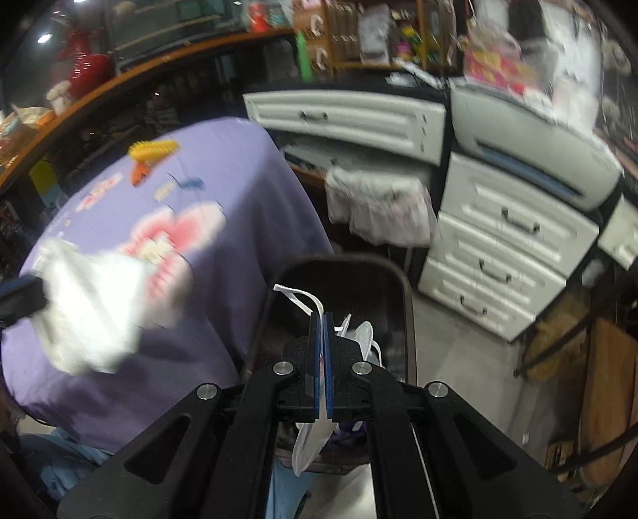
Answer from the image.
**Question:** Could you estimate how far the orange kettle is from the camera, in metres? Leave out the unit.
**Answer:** Not in the image.

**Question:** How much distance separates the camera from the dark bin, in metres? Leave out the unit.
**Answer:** 0.34

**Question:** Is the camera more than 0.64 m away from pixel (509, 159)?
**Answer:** No.

